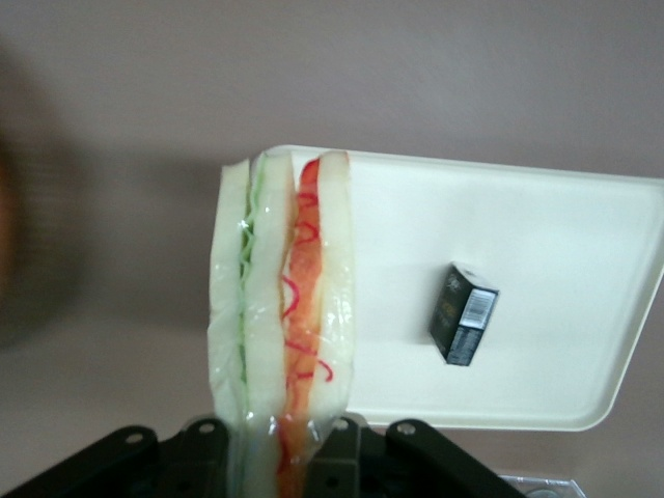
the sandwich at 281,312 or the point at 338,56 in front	the sandwich at 281,312
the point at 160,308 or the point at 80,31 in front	the point at 80,31
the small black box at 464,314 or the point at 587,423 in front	the small black box at 464,314
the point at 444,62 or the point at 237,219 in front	the point at 237,219
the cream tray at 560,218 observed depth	35 cm
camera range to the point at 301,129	32 cm
